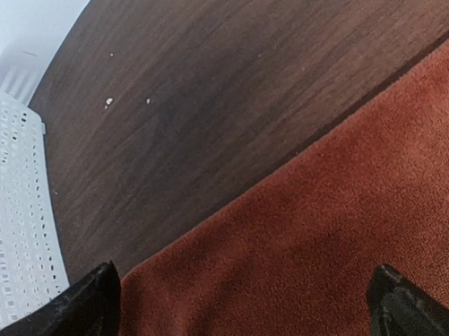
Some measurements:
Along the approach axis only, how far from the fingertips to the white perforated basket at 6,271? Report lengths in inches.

1.8 inches

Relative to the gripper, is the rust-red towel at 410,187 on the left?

nope

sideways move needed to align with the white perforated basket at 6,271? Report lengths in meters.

left 0.187 meters

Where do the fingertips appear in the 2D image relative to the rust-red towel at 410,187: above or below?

below

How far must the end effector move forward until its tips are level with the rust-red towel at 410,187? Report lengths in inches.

1.1 inches

